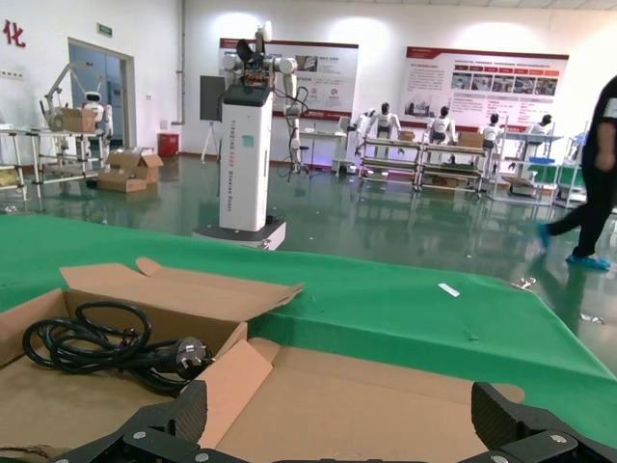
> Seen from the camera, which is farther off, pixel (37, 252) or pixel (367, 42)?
Pixel (367, 42) is farther.
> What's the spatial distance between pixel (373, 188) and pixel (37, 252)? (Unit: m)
Somewhere around 5.19 m.
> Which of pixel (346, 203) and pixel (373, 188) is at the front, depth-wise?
It's pixel (346, 203).
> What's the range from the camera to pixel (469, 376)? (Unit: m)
I'd say 0.46 m.
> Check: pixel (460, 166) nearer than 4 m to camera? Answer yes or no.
No.
